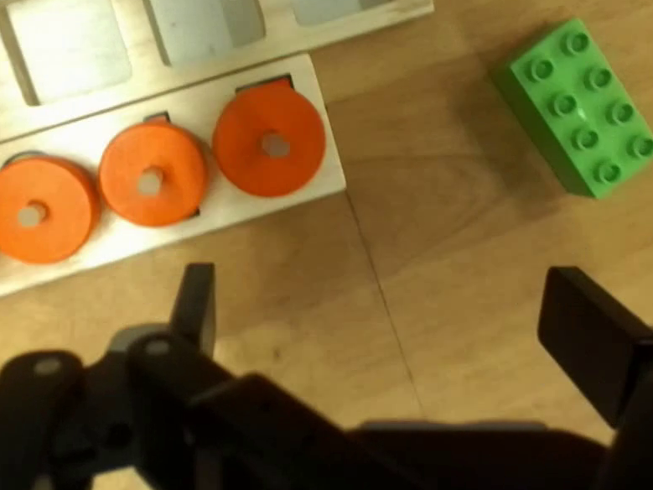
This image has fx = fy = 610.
If this photo were rotated 90 degrees counterclockwise, would the green cube at pixel x=559, y=86 end up nearer the bottom or top?
=> top
Suppose each object is pasted where the other one was. Is the round orange block at pixel x=41, y=199 now to the left or right of the green cube at pixel x=559, y=86?
=> right
Sliding the round orange block at pixel x=41, y=199 straight sideways out of the frame, which way is the shorter trip, left or right?
=> left
